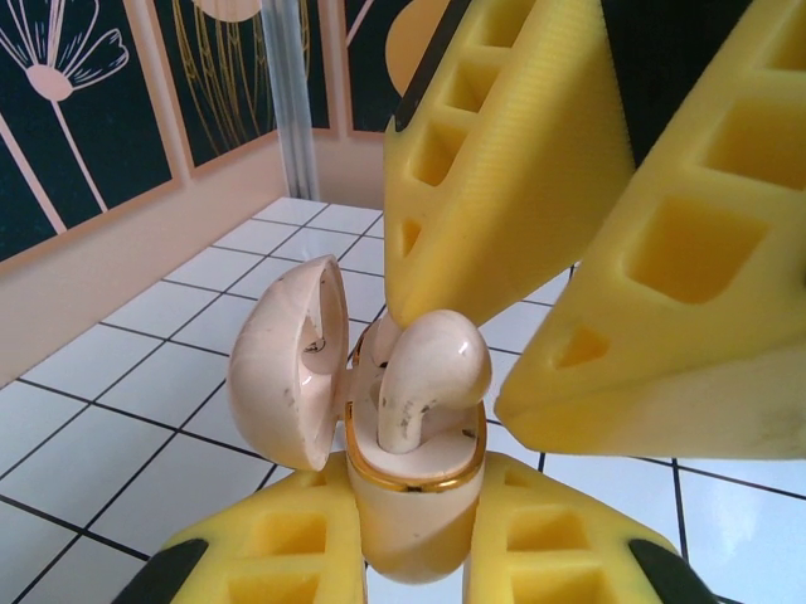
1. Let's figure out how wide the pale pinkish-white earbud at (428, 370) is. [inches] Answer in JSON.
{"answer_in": 0.5}
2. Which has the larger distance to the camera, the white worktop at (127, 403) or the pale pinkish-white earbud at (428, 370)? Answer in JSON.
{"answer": "white worktop"}
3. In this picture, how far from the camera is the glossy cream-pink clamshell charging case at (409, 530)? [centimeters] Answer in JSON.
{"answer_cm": 7.2}
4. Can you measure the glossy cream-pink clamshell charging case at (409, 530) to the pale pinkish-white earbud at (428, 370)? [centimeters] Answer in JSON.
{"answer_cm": 2.4}
